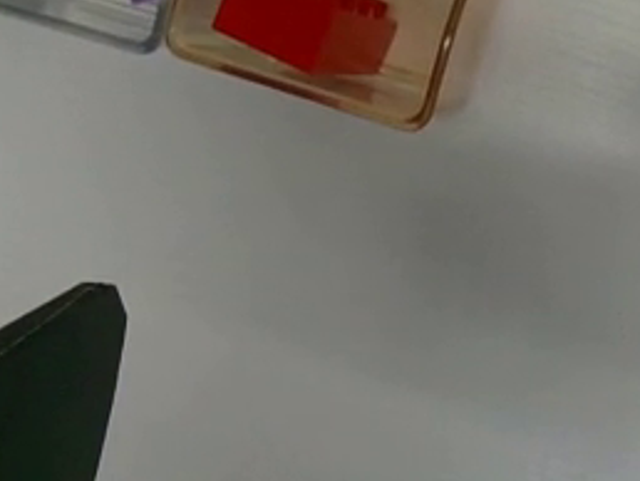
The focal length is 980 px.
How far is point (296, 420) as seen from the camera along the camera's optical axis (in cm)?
35.0

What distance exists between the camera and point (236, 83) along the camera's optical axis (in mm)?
340

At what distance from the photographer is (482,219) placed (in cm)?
31.7

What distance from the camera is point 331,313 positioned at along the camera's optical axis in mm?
339

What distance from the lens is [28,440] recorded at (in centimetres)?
12.1

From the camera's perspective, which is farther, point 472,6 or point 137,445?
point 137,445

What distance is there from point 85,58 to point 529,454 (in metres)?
0.209

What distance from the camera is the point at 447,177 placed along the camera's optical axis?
12.54 inches

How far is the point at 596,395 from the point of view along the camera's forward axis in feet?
1.024

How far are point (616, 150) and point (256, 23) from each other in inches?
4.68

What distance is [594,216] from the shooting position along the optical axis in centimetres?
30.4

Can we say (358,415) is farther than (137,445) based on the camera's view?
No

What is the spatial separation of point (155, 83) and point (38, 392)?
0.240m

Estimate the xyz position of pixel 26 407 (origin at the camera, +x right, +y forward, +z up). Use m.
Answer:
(-0.034, 0.120, -0.019)

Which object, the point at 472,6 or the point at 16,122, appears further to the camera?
the point at 16,122

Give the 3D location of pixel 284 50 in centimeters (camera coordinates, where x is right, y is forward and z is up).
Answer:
(-0.9, 26.4, 5.1)

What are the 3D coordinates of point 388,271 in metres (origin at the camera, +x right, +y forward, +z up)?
(0.023, 0.330, -0.010)

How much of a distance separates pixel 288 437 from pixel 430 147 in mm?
114

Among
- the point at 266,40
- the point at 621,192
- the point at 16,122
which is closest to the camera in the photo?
the point at 266,40

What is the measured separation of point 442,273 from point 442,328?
18mm

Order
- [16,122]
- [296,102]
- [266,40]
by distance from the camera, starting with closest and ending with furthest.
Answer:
[266,40] → [296,102] → [16,122]

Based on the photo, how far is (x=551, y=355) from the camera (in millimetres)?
315

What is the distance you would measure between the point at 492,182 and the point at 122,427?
0.166 metres
